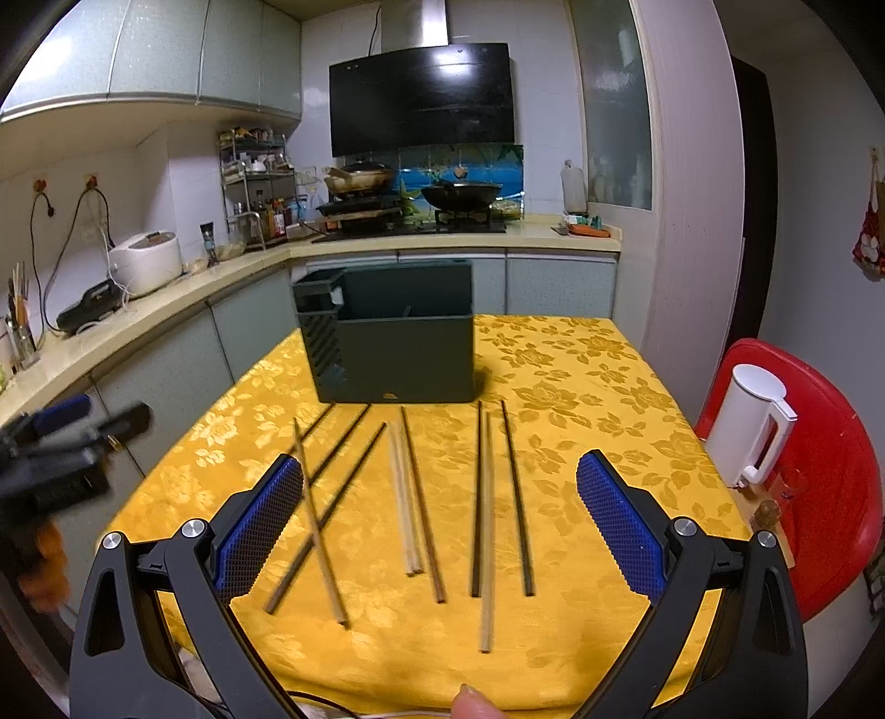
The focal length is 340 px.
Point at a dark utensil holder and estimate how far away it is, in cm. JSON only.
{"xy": [388, 333], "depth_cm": 38.2}
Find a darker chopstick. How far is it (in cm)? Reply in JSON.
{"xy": [514, 473], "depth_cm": 31.4}
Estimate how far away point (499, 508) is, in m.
0.28
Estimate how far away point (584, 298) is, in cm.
108.0
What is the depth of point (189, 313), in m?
0.73
